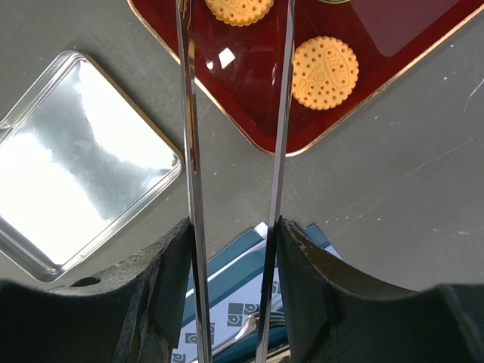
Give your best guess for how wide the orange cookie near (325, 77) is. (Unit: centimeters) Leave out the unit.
4.3
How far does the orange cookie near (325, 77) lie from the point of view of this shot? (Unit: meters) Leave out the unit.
0.200
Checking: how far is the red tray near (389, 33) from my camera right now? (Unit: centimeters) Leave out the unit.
19.8
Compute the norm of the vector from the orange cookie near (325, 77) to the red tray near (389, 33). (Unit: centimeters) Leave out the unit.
5.2
